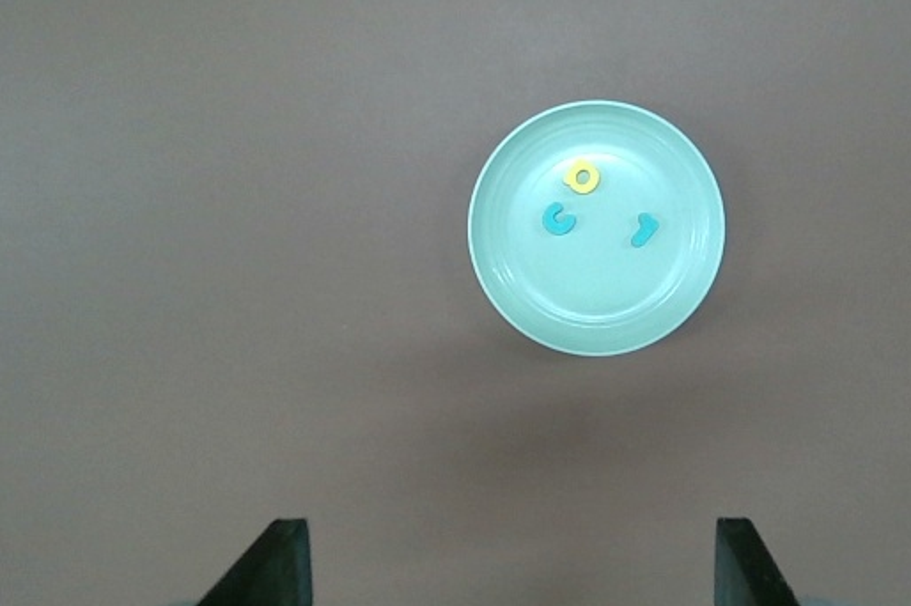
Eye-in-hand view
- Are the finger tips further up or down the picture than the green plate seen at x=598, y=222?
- In the picture, the finger tips appear further down.
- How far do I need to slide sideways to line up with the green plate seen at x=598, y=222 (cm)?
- 4.1 centimeters to the right to line up with the green plate seen at x=598, y=222.
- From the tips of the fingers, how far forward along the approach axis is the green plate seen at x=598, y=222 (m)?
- I'd say 0.390 meters.
